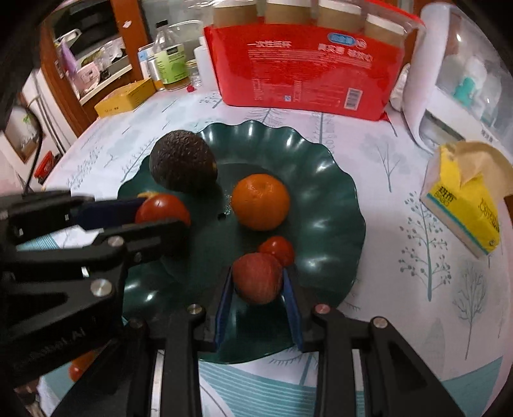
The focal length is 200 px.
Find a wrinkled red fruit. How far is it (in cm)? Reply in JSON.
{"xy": [257, 274], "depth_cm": 11.3}
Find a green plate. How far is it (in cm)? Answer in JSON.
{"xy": [324, 223], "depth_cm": 15.8}
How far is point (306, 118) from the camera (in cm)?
25.8
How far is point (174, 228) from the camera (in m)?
0.097
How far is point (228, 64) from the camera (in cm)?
21.0
